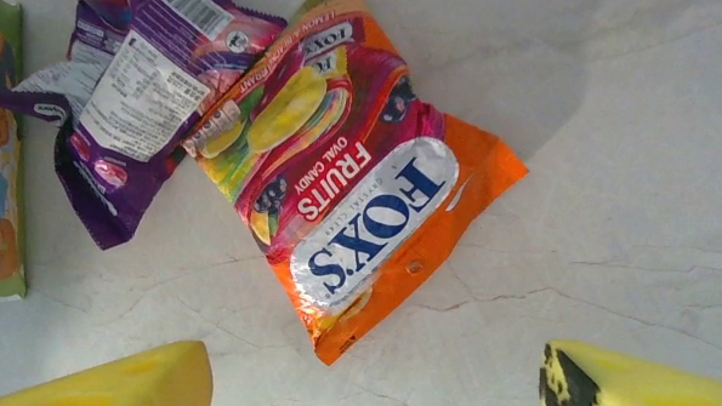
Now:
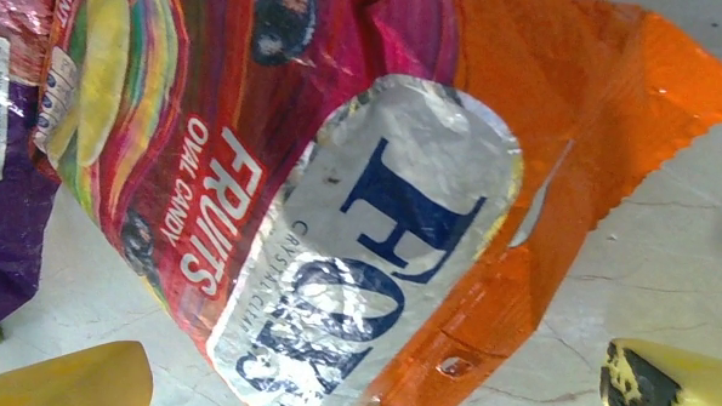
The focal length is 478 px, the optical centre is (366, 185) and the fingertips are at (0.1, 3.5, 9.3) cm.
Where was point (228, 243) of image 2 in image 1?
[337, 189]
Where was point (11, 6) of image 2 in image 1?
[222, 76]
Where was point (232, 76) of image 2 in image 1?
[366, 125]
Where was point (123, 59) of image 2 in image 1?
[312, 111]
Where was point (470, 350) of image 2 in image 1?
[422, 259]
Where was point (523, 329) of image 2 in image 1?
[444, 253]
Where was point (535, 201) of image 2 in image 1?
[459, 191]
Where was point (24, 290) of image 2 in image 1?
[124, 235]
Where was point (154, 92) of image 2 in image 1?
[322, 126]
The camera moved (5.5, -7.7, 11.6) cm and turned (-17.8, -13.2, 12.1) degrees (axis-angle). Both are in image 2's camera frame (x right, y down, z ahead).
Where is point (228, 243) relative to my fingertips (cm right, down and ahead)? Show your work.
In image 1: (337, 189)
Lens distortion: small
Corrected for the turn = (337, 189) rotated by (17.8, 13.2, -12.1) degrees = (434, 30)
Parallax in y = 30 − 243 = -213 px
Pixels from centre = 30 − 185 = -155 px
Depth = (focal length × move down − pixels from centre × move ahead) / parallax = (478 × (-7.7) − (-155) × 11.6) / (-213) = (-3680.6 − (-1798)) / (-213) = -1882.6 / (-213) = 8.8 cm
Right of the camera = (x − centre x) × depth / focal length = (228 − 366) × 8.8 / 478 = -2.5 cm
Down from the camera = (y − centre y) × depth / focal length = (243 − 185) × 8.8 / 478 = 1.1 cm
From the fingertips = (right, down, depth) − fingertips = (-2.5, 1.1, 8.8) − (0.1, 3.5, 9.3) = (-2.6, -2.4, -0.5) cm
Would closing now pinch that exact spot? no
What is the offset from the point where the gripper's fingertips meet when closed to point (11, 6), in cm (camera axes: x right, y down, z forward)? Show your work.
In image 1: (222, 76)
Lens distortion: small
Corrected for the turn = (222, 76) rotated by (17.8, 13.2, -12.1) degrees = (289, -62)
Parallax in x = 289 − 11 = 278 px
Pixels from centre = 289 − 366 = -77 px
Depth = (focal length × move right − pixels from centre × move ahead) / parallax = (478 × 5.5 − (-77) × 11.6) / 278 = (2629 − (-893.2)) / 278 = 3522.2 / 278 = 12.7 cm
Right of the camera ≈ -9.6 cm
Down from the camera ≈ -4.8 cm
From the fingertips = (right, down, depth) − fingertips = (-9.6, -4.8, 12.7) − (0.1, 3.5, 9.3) = (-9.7, -8.3, 3.4) cm
Would closing now pinch that exact spot? no
